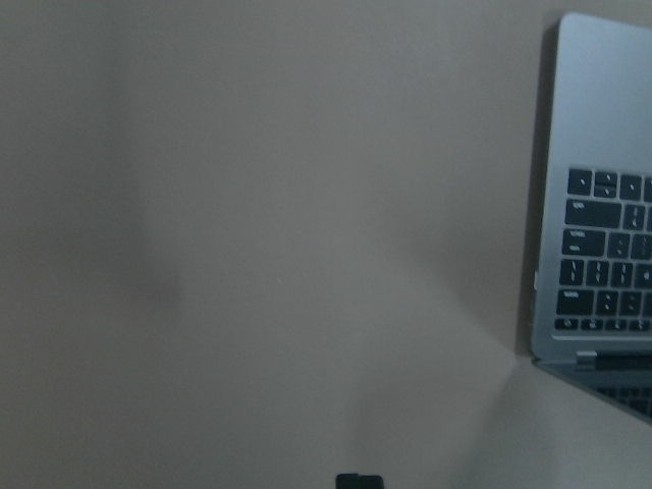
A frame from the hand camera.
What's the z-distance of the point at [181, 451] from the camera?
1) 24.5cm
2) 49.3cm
1)
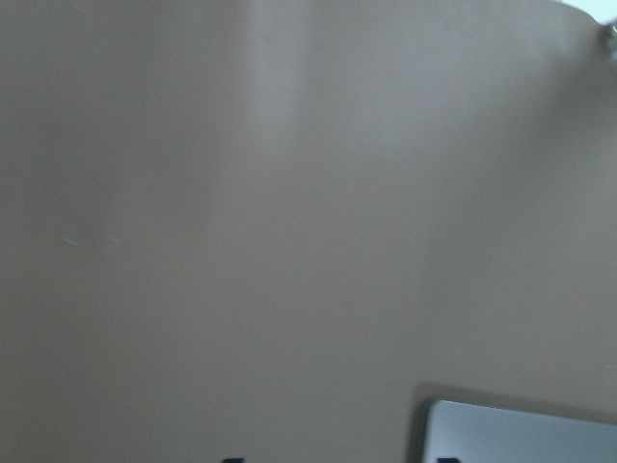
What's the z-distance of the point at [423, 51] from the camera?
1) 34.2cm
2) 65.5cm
1)
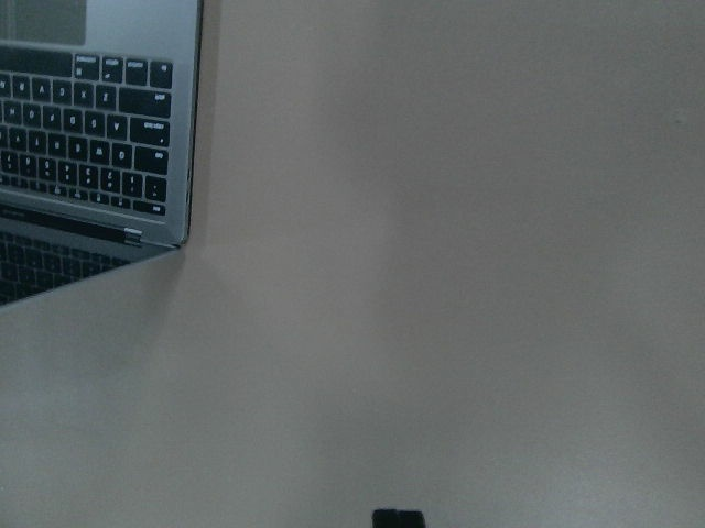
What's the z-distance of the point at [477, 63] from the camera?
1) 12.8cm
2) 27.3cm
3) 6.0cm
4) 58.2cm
2)
